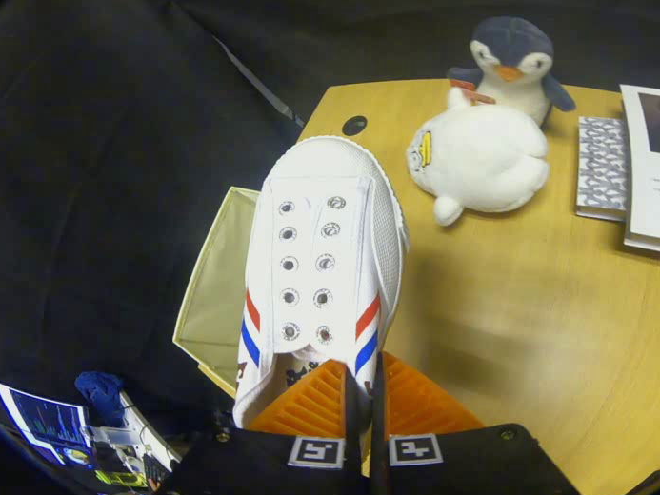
The penguin plush at (513, 63) and the open beige storage box at (218, 281): which one is nearer to the camera? Format: JSON

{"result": "penguin plush"}

closer to camera: pixel (329, 249) or the white plush toy at (478, 158)? Format: JSON

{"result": "pixel (329, 249)"}

Could you tell me how far apart the penguin plush at (513, 63) and the white shoe at (323, 258) really are, in mm? Format: JSON

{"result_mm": 342}

How much distance separates the camera from pixel (362, 250), in mm? Format: JSON

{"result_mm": 137}

Determine whether the white shoe at (323, 258) is positioned farther from the camera than pixel (223, 340). Format: JSON

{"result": false}

How far are the white plush toy at (478, 158) and the open beige storage box at (218, 281) from each other, in mm? Format: JSON

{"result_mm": 408}

What's the depth to pixel (184, 56), in mm? Format: JSON

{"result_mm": 692}

